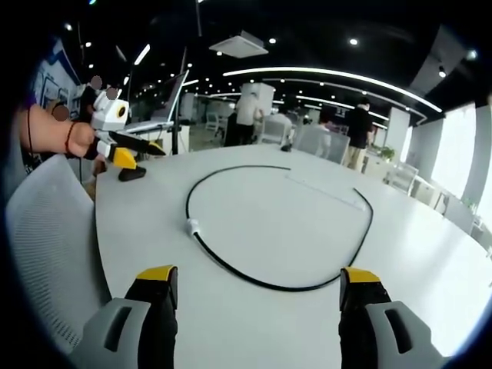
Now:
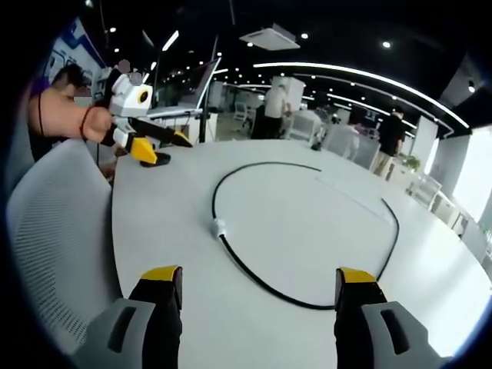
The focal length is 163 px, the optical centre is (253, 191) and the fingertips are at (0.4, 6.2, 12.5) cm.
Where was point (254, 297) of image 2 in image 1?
[235, 289]
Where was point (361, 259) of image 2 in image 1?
[335, 246]
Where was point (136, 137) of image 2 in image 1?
[118, 147]
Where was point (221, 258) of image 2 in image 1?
[197, 255]
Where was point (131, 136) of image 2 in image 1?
[113, 147]
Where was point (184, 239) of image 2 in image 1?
[163, 241]
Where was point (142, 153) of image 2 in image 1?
[124, 161]
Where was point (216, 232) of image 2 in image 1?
[190, 230]
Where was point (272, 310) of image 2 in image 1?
[254, 299]
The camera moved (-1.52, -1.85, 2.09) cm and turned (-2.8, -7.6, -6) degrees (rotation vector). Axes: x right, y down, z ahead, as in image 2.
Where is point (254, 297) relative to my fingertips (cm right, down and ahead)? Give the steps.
Match in image 1: (235, 289)
Lens distortion: too large to triangulate
Depth ≈ 16.7 cm
Right of the camera ≈ 0.1 cm
Down from the camera ≈ 12.9 cm
From the fingertips = (right, down, depth) - fingertips = (0.1, 12.9, 16.7) - (0.4, 6.2, 12.5) = (-0.3, 6.7, 4.2) cm
Between the fingers? no
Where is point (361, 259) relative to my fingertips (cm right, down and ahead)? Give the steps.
Match in image 1: (335, 246)
Lens distortion: too large to triangulate
Depth ≈ 23.5 cm
Right of the camera ≈ 20.2 cm
Down from the camera ≈ 12.6 cm
From the fingertips = (right, down, depth) - fingertips = (20.2, 12.6, 23.5) - (0.4, 6.2, 12.5) = (19.8, 6.4, 11.0) cm
Between the fingers? no
